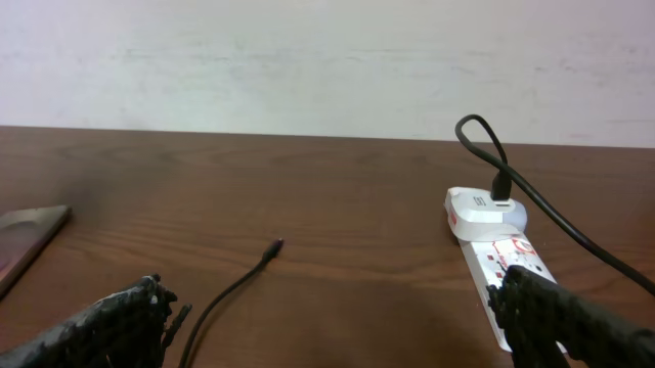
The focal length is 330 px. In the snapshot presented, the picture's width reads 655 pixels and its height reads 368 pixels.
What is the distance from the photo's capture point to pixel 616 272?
1.034 ft

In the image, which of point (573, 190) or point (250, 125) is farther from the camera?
point (250, 125)

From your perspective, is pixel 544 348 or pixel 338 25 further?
pixel 338 25

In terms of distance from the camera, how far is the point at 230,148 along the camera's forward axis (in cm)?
57.9

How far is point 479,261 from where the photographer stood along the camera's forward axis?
297 millimetres

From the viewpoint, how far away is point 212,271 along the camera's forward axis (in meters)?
0.33

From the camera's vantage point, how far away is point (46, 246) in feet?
1.22

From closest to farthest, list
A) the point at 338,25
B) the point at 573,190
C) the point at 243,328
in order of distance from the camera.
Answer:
the point at 243,328 < the point at 573,190 < the point at 338,25

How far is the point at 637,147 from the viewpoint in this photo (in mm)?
542

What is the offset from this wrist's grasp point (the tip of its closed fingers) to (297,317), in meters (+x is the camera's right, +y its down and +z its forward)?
(-0.023, 0.080, 0.188)

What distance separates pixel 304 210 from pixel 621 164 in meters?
0.48

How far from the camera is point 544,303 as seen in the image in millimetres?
73

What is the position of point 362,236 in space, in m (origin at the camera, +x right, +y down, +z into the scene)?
(0.042, 0.060, 0.370)

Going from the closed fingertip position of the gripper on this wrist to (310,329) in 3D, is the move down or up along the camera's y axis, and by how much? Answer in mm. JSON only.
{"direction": "down", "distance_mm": 86}

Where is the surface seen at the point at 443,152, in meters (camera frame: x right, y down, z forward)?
(0.195, -0.049, 0.544)

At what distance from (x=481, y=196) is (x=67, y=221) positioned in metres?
0.49

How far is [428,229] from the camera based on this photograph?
37.7 cm

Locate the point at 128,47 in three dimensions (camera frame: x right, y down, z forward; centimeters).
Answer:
(-33.8, -23.3, 56.7)

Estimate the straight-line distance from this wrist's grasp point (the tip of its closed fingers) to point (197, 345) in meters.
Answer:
0.22

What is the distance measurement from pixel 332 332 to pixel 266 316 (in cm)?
5.8

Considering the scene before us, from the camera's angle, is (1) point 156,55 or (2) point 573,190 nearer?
(2) point 573,190

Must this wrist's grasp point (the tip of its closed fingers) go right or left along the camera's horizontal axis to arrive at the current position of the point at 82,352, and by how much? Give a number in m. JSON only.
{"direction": "left", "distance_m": 0.048}

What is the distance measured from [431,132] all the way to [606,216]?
27.1 centimetres

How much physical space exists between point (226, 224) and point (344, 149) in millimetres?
247

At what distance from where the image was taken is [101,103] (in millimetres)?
628

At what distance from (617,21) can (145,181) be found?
0.71m

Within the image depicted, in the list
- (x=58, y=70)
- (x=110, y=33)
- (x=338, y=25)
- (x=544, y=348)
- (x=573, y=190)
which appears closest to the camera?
(x=544, y=348)
